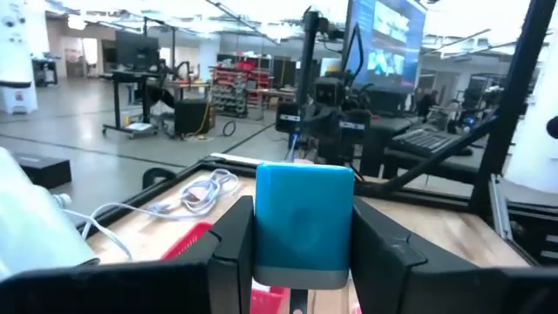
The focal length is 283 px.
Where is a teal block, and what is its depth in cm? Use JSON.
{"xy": [304, 222], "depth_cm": 8.6}
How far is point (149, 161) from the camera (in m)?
3.238
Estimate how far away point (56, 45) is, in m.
4.926
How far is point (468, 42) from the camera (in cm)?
421.5
